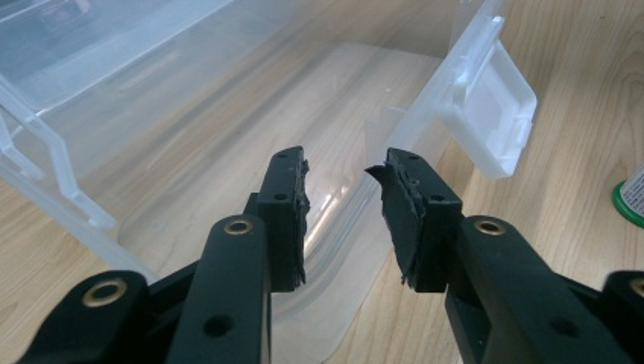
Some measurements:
Let me know the depth of the spot at pixel 403,319. Tell me briefly. Maybe 0.172m.
What is the direct line distance between the spot at pixel 354,285 and the spot at pixel 602,149? Tell me briefly. 0.201m or so.
Figure out whether the spot at pixel 354,285 or the spot at pixel 277,150 is nearer the camera. Answer in a sentence. The spot at pixel 354,285 is in front.
What distance is there between the spot at pixel 471,166 and the spot at pixel 277,150? Answer in a sentence. The distance is about 0.147m.
Which has the larger depth value, the spot at pixel 357,164 or the spot at pixel 214,238? Answer in a sentence. The spot at pixel 357,164, it's more distant.
How much distance separates the camera from the spot at pixel 602,149? Answer in a sentence. It's 0.230m away.
What distance is the spot at pixel 471,166 from the camera at? Tell me briefly. Around 0.234m.
